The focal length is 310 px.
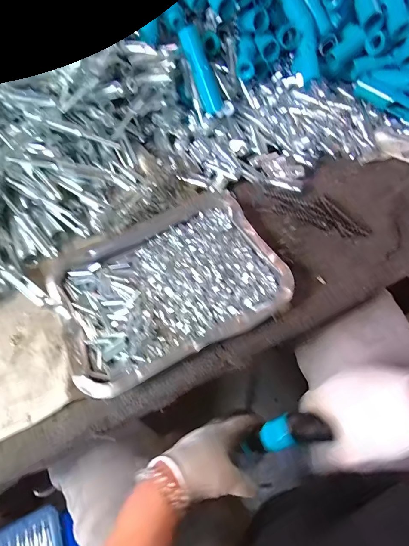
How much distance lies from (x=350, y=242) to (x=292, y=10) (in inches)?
15.62

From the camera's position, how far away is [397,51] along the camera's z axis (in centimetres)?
48.2

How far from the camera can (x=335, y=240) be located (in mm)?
401

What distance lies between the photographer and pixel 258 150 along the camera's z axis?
0.486 meters

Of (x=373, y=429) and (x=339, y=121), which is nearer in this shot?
(x=373, y=429)

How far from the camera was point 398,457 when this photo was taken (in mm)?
268

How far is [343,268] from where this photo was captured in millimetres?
376

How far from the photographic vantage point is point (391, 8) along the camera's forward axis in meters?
0.480

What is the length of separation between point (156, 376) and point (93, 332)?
0.086 meters

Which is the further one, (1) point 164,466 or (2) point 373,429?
(1) point 164,466

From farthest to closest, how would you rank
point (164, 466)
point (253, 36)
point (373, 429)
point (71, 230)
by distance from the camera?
point (253, 36) → point (71, 230) → point (164, 466) → point (373, 429)

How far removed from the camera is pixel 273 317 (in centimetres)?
34.4

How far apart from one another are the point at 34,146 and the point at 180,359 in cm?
38.1

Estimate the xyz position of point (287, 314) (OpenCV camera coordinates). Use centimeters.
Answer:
(9.3, 4.7, 34.9)

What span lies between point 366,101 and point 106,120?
1.389 feet

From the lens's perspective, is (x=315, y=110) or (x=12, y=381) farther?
(x=315, y=110)

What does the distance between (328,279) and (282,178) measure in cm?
17.4

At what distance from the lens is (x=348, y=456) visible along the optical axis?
0.958 ft

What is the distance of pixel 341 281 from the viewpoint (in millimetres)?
369

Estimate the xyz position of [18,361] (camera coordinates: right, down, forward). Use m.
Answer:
(-0.209, 0.099, 0.348)

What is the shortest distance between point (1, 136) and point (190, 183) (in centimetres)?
27.6

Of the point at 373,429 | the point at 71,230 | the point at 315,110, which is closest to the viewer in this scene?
the point at 373,429

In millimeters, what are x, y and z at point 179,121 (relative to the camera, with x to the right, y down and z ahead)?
(-42, -260, 534)
